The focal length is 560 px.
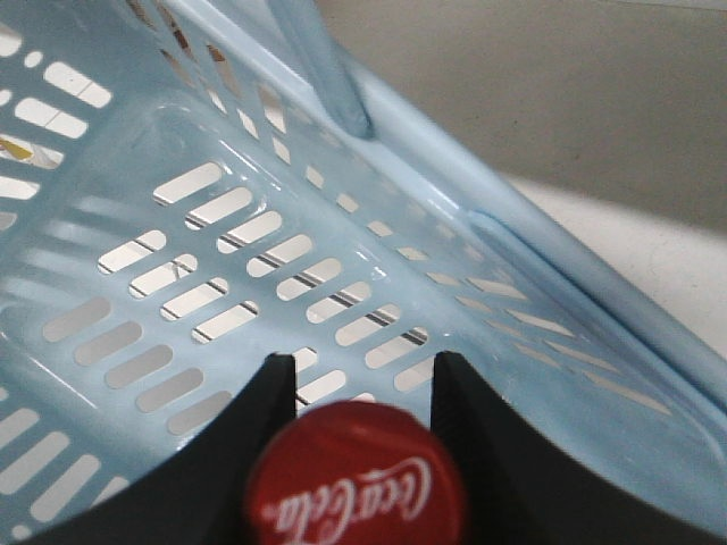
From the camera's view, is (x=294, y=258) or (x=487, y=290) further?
(x=294, y=258)

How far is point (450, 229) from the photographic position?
0.122 m

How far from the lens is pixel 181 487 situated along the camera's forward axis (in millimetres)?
70

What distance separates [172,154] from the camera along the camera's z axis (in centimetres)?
28.7

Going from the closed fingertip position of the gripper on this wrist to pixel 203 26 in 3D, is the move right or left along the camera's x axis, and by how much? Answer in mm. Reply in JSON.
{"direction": "left", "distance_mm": 36}

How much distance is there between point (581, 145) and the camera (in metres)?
0.360

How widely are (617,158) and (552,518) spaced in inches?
13.10

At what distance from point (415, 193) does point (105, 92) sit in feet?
0.657

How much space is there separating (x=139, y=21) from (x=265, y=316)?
0.474ft

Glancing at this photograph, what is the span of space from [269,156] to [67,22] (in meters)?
0.099

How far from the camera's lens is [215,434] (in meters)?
0.084

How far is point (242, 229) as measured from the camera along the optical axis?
292 millimetres

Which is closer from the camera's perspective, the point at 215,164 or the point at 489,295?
the point at 489,295

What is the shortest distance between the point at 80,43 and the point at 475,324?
213 mm

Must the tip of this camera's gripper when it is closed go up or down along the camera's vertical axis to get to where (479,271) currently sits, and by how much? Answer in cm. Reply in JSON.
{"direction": "up", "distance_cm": 2.5}

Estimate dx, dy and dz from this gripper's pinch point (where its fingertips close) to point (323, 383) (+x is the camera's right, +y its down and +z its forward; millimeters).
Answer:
(-21, 35, 161)

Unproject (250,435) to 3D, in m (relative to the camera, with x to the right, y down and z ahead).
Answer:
(-0.017, 0.028, 0.086)

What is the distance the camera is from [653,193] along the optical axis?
1.156 feet

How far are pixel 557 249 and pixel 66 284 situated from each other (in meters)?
0.254

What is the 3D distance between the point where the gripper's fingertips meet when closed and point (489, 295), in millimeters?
79

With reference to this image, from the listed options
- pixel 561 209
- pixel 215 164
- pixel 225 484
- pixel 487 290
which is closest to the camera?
pixel 225 484

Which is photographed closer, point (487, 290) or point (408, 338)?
point (487, 290)

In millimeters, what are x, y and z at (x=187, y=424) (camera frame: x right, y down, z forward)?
(-85, 82, 272)

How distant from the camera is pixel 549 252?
10.9 cm

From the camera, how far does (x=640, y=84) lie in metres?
0.354

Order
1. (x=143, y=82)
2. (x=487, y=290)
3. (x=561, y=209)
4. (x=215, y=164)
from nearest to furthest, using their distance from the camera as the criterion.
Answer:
(x=487, y=290) → (x=143, y=82) → (x=215, y=164) → (x=561, y=209)

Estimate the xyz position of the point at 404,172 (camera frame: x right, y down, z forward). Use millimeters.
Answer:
(8, -17, 118)
